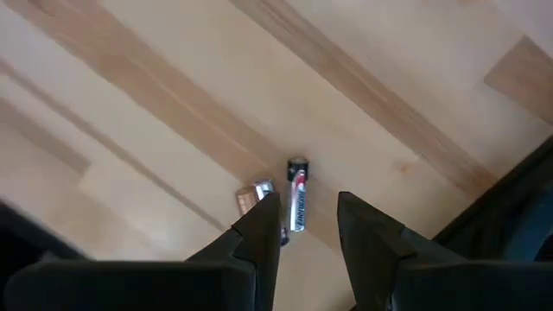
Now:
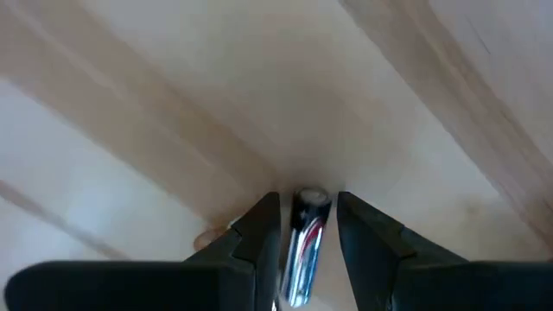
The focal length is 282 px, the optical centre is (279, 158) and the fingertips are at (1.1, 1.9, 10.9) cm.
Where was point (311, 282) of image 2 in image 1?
[302, 216]
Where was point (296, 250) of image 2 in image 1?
[291, 193]
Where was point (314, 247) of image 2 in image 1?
[302, 190]
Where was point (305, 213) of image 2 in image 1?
[293, 169]
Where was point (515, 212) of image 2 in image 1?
[435, 170]
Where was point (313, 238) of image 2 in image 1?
[300, 184]
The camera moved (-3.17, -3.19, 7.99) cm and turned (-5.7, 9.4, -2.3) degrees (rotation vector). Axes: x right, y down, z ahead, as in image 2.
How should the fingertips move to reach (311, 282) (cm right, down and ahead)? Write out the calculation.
In image 1: (302, 216)
Lens distortion: small
With the camera's turn undone = (302, 216) rotated by (5.7, -9.4, 2.3) degrees = (254, 187)
Parallax in y = 187 − 282 = -95 px
Pixels from centre = 187 − 158 = 29 px
Depth = (focal length × move down − pixels from centre × move ahead) ÷ parallax = (282 × (-3.19) − 29 × 7.99) ÷ (-95) = (-899.58 − 231.71) ÷ (-95) = -1131.29 ÷ (-95) = 11.9 cm
Right of the camera = (x − centre x) × depth ÷ focal length = (311 − 279) × 11.9 ÷ 282 = 1.4 cm
Down from the camera = (y − centre y) × depth ÷ focal length = (282 − 158) × 11.9 ÷ 282 = 5.2 cm
Offset = (right, down, depth) − fingertips = (1.4, 5.2, 11.9) − (1.1, 1.9, 10.9) = (0.3, 3.3, 1.0) cm
Between the fingers? no
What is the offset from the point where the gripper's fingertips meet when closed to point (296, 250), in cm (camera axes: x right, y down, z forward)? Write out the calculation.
In image 1: (291, 193)
Lens distortion: small
With the camera's turn undone = (291, 193) rotated by (5.7, -9.4, 2.3) degrees = (244, 164)
Parallax in y = 164 − 250 = -86 px
Pixels from centre = 164 − 158 = 6 px
Depth = (focal length × move down − pixels from centre × move ahead) ÷ parallax = (282 × (-3.19) − 6 × 7.99) ÷ (-86) = (-899.58 − 47.94) ÷ (-86) = -947.52 ÷ (-86) = 11.0 cm
Right of the camera = (x − centre x) × depth ÷ focal length = (296 − 279) × 11.0 ÷ 282 = 0.7 cm
Down from the camera = (y − centre y) × depth ÷ focal length = (250 − 158) × 11.0 ÷ 282 = 3.6 cm
Offset = (right, down, depth) − fingertips = (0.7, 3.6, 11.0) − (1.1, 1.9, 10.9) = (-0.4, 1.7, 0.1) cm
Between the fingers? maybe
